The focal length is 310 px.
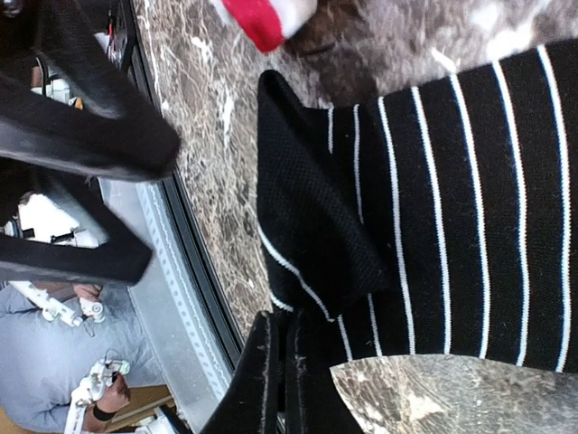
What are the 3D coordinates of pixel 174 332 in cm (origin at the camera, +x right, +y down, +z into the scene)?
(-12.7, 13.8, 34.2)

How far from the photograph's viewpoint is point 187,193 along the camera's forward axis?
0.210 m

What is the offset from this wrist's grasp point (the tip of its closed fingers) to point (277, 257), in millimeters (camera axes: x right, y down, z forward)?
(-2, -20, 1)

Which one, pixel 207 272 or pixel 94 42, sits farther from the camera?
pixel 207 272

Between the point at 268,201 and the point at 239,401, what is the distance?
5.1cm

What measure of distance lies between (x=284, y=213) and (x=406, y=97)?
0.145 ft

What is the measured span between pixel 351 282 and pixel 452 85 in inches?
2.24

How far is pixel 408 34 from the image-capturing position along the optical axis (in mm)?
69

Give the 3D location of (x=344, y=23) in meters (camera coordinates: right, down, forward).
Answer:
(0.020, -0.061, 0.083)

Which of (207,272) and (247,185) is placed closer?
(247,185)

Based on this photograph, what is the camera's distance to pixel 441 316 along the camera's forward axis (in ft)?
0.240

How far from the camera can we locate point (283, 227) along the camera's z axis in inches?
3.15

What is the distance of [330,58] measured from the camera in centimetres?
9.1

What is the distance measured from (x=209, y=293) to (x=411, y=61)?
200 mm

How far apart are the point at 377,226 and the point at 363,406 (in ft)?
0.291

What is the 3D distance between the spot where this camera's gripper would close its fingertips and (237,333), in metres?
0.134

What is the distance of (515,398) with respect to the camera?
0.206 ft

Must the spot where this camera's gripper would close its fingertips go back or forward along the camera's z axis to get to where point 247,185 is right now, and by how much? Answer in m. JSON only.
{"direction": "forward", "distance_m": 0.066}

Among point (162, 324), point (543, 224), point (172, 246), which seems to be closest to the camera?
point (543, 224)

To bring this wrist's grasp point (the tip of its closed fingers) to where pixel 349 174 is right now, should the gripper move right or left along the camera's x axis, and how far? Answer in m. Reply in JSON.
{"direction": "right", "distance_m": 0.019}

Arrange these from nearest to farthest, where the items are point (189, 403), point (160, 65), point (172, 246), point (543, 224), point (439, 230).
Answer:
point (543, 224) → point (439, 230) → point (160, 65) → point (172, 246) → point (189, 403)

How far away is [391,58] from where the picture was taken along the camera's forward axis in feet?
0.247

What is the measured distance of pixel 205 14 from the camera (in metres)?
0.143

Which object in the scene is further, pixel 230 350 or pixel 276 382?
pixel 230 350

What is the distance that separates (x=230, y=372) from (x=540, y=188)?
0.248 m

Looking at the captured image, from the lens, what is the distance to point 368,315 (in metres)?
0.089

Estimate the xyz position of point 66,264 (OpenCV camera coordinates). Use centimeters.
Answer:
(-5.8, 1.3, 7.0)
